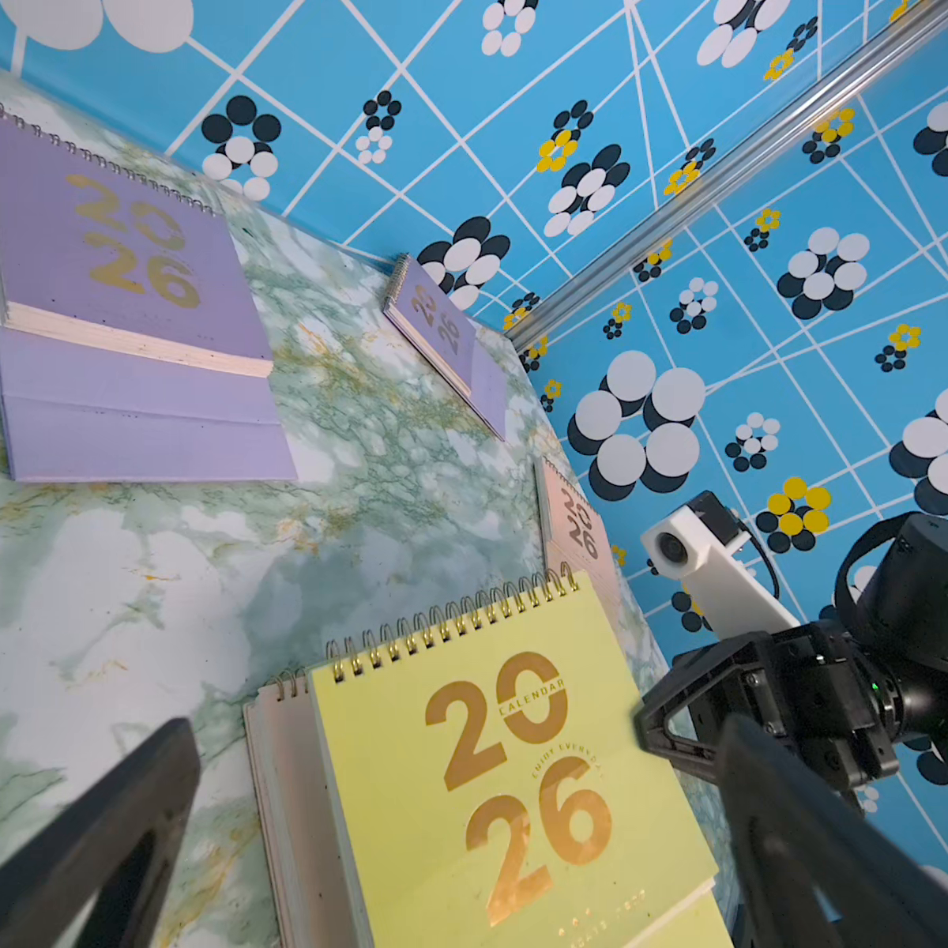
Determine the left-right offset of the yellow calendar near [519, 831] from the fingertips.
3.0cm to the right
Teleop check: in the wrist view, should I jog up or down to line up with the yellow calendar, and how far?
14.6cm down
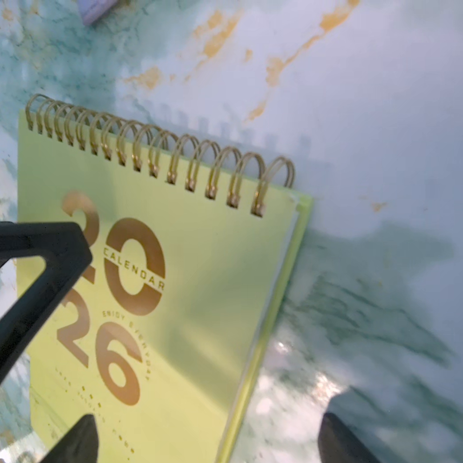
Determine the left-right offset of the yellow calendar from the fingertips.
2.6cm to the left
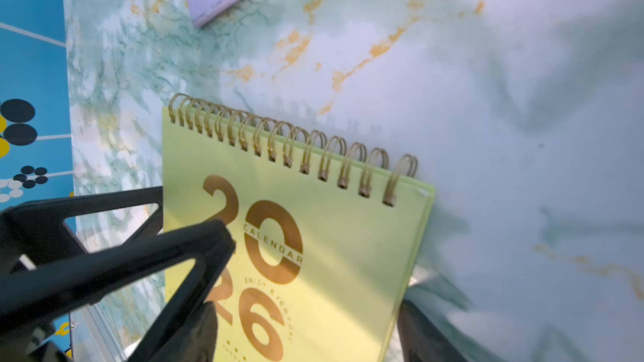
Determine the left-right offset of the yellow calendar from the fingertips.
1.0cm to the right
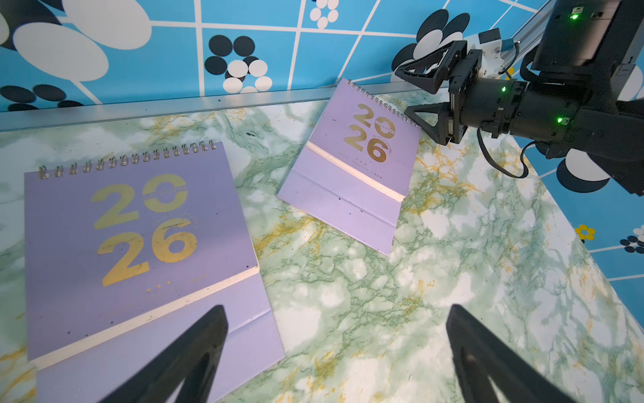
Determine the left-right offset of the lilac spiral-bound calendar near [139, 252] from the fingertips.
16.0cm to the left
